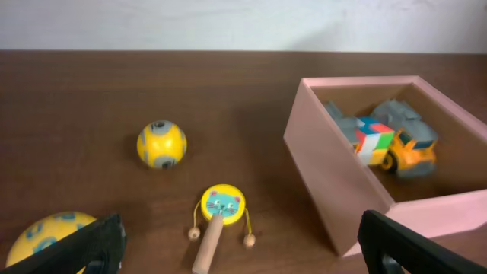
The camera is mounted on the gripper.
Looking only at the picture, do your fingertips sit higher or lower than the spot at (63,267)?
Higher

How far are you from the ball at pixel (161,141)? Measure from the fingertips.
20.6cm

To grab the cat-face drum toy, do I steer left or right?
Left

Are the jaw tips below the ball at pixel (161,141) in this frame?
Yes

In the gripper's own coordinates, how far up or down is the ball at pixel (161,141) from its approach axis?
5.3cm down

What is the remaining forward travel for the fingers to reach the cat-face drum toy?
14.7cm

